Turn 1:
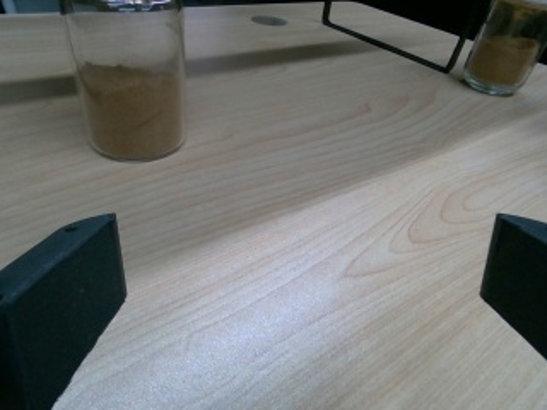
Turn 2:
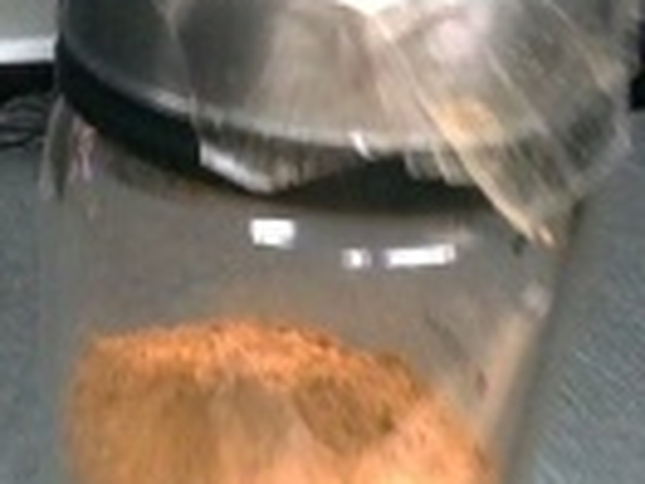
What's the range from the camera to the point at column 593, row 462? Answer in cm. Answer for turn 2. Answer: Looking through the camera, the point at column 593, row 462 is about 23.5cm away.
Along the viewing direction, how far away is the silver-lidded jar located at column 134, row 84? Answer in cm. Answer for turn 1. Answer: The camera is separated from the silver-lidded jar located at column 134, row 84 by 18.1cm.
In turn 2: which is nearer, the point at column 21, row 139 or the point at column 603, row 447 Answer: In the depth comparison of the point at column 21, row 139 and the point at column 603, row 447, the closer one is the point at column 603, row 447.
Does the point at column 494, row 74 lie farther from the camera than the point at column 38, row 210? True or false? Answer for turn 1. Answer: True
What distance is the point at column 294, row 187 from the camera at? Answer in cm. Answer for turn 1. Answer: The estimated depth of the point at column 294, row 187 from the camera is 20.5cm.
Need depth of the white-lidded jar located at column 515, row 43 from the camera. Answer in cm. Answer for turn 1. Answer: The distance between the lens and the white-lidded jar located at column 515, row 43 is 32.8cm.
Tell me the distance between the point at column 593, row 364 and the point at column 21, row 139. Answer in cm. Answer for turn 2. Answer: The actual distance between the point at column 593, row 364 and the point at column 21, row 139 is close to 173.1cm.
